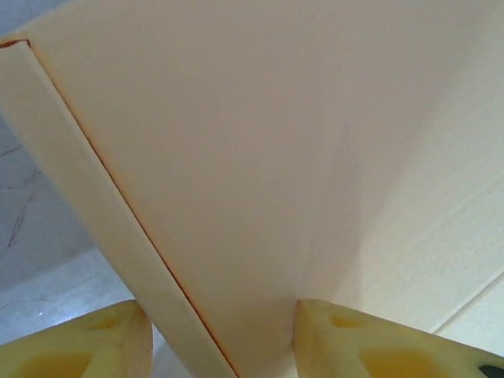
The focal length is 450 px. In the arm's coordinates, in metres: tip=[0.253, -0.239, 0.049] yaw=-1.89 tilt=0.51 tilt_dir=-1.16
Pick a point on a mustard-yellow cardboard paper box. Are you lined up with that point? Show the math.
Mustard-yellow cardboard paper box: at (327, 103)
Where the gripper would land: (222, 323)
Gap right in the image ≈ 0.019 m
Gap up in the image ≈ 0.045 m
Image right, in the arm's axes = (cos(yaw), sin(yaw)) = (cos(-1.89), sin(-1.89)) = (-0.314, -0.949)
Image up, in the arm's axes = (-sin(yaw), cos(yaw)) = (0.949, -0.314)
Move = gap right × image right + gap up × image up = 0.019 × (-0.314, -0.949) + 0.045 × (0.949, -0.314) = (0.037, -0.032) m
Goal = tip + move = (0.253, -0.239) + (0.037, -0.032) = (0.290, -0.271) m
Distance to move = √(0.037² + (-0.032)²) = 0.049 m
Lined up (within 0.02 m)? 0.049 ≥ 0.02, so no
